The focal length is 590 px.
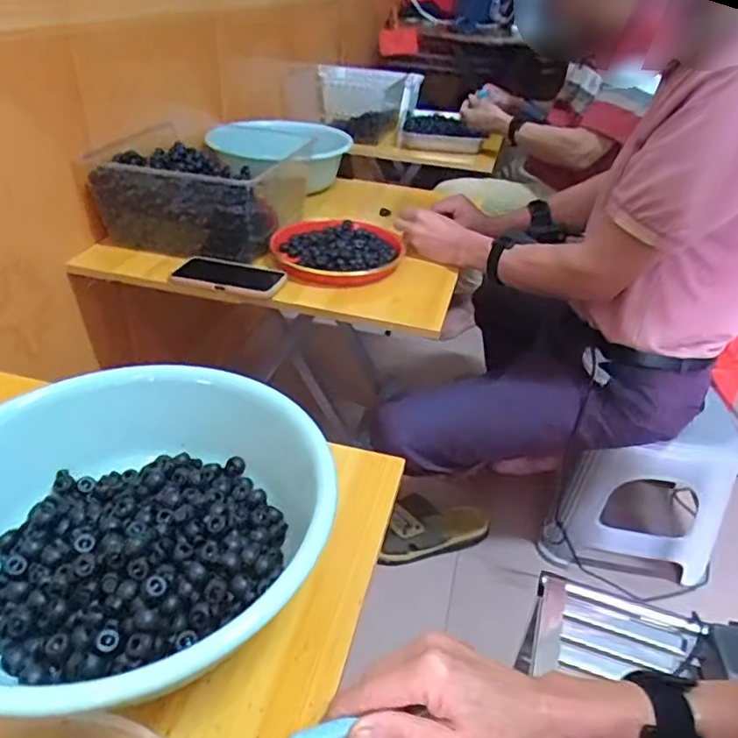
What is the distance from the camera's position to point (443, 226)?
92.5 centimetres

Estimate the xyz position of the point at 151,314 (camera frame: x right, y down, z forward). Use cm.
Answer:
(-42.3, -10.6, 114.0)

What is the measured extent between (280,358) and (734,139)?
0.818m

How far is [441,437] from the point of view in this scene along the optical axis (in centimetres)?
91.4

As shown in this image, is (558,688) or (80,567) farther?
(80,567)

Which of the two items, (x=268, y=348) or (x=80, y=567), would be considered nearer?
(x=80, y=567)

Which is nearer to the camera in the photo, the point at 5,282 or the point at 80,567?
the point at 80,567

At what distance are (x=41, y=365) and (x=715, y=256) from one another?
949 millimetres

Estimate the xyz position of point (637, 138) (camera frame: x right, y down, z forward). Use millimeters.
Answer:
(341, -293, 744)

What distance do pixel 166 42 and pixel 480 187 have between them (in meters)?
0.744

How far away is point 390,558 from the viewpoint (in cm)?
105.3

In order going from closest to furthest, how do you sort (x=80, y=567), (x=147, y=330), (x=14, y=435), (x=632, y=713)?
(x=632, y=713)
(x=80, y=567)
(x=14, y=435)
(x=147, y=330)

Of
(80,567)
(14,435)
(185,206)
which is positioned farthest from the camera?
(185,206)

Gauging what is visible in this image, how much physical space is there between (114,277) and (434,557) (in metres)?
0.717

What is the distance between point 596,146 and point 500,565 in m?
0.882

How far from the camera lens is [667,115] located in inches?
25.58

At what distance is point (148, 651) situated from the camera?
39.2 cm

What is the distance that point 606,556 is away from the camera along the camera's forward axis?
1.095 metres

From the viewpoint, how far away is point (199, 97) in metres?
1.247

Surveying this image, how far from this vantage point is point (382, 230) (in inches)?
38.83

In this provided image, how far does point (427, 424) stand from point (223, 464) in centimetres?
42.5

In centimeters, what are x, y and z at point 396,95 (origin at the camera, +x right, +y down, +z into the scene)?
(7.0, -69.5, 149.2)

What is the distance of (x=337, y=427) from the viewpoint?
119.7 cm
